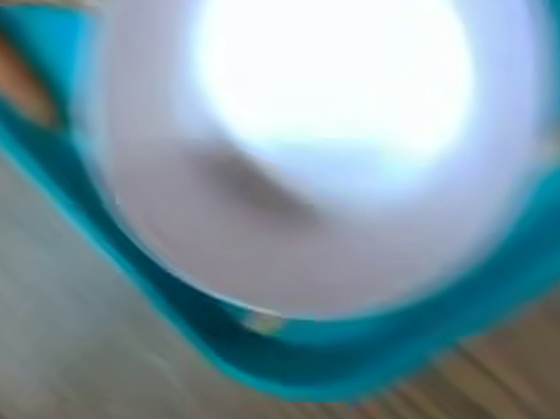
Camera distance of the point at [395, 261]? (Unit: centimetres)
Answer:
18.7 cm
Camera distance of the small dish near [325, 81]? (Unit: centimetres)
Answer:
21.8 cm
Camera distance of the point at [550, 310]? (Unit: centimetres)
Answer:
23.7 cm
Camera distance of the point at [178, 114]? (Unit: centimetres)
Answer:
21.8 cm
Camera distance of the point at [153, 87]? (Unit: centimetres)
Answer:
20.8 cm
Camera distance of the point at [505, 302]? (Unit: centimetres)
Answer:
22.9 cm
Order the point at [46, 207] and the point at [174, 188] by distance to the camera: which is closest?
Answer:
The point at [174, 188]
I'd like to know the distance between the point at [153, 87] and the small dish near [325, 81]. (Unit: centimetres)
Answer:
5.4 cm
